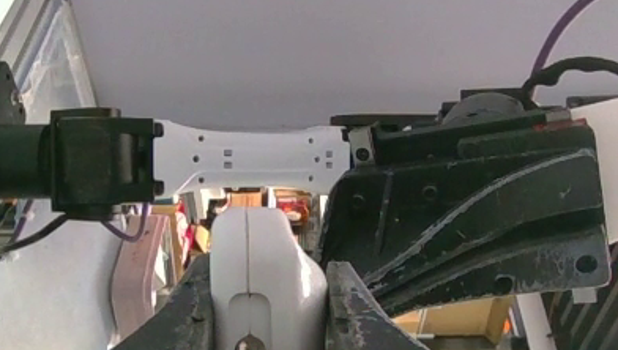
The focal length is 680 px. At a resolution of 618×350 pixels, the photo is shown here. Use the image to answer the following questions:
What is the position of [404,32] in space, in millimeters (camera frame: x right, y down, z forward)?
(116, -175, 842)

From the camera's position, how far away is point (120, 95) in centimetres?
89.9

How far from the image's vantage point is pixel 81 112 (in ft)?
1.728

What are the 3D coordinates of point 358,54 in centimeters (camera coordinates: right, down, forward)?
(6.2, -15.2, 86.3)

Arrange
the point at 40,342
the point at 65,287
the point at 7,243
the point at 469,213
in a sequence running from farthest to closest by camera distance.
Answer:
the point at 65,287 → the point at 40,342 → the point at 7,243 → the point at 469,213

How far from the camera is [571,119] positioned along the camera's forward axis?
0.862ft

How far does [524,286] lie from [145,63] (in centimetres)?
69.6

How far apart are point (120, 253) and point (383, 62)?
47.1 cm

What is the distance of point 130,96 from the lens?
89.9 cm

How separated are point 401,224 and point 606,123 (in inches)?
3.53

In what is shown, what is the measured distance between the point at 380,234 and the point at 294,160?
34.4 centimetres

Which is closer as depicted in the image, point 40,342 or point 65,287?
point 40,342

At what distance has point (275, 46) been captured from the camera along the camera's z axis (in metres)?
0.851

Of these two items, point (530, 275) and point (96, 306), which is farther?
point (96, 306)

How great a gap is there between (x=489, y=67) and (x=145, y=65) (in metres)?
0.442

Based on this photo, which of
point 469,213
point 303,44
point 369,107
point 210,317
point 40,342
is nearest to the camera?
point 210,317

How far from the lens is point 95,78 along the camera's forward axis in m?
0.874

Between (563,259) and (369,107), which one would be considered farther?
(369,107)

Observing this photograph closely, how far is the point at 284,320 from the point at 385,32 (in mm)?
764

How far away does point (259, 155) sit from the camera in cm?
58.4

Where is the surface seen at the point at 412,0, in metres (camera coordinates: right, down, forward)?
(0.121, -0.206, 0.811)

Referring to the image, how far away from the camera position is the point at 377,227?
267 millimetres

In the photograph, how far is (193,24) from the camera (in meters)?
0.822
